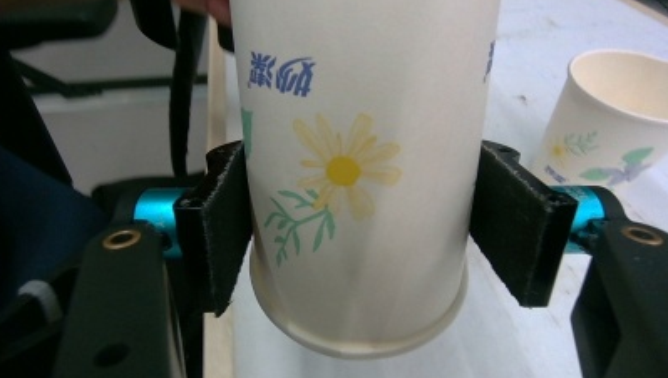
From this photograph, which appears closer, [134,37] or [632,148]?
[632,148]

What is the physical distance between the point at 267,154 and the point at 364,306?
0.043m

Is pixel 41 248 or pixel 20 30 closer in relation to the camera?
pixel 41 248

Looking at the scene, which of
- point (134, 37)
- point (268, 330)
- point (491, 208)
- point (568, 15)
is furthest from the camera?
point (134, 37)

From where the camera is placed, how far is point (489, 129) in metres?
0.294

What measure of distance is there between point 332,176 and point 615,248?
52 mm

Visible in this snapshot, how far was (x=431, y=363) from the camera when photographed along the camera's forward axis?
17.6 cm

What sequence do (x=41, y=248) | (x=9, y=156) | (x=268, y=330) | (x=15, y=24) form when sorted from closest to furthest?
(x=268, y=330) < (x=41, y=248) < (x=9, y=156) < (x=15, y=24)

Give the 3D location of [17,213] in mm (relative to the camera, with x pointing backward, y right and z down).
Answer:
(-260, -231, 18)

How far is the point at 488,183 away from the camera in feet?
0.295

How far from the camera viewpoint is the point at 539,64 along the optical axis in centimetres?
36.4

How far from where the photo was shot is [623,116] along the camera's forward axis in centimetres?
18.2

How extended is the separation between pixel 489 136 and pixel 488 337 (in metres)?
0.163

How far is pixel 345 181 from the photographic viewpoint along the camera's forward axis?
0.076 meters

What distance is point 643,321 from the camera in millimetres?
51

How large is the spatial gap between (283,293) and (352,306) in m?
0.018

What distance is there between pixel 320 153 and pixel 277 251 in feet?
0.097

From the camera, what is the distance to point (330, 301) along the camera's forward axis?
0.289 ft

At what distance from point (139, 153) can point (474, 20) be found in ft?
4.281

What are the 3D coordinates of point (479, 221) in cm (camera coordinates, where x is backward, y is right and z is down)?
(-9.5, 3.8, 0.8)

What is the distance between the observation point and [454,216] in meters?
0.087

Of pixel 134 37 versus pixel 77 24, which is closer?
pixel 77 24

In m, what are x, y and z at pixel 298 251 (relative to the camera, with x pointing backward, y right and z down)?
(-0.086, -0.008, 0.015)
